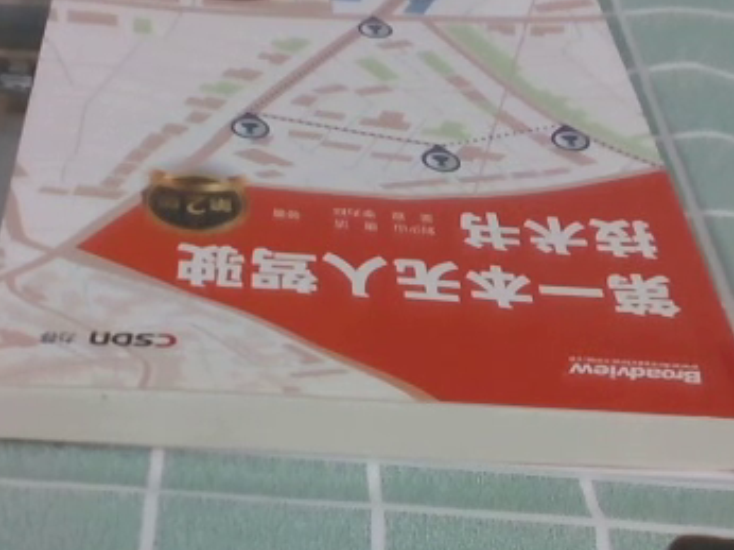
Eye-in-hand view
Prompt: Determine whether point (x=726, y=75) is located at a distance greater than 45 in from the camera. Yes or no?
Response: No.

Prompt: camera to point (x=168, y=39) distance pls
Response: ~40.5 cm.

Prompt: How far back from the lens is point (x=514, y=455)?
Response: ~30.3 cm.

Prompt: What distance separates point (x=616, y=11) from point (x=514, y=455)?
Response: ~24.6 cm.

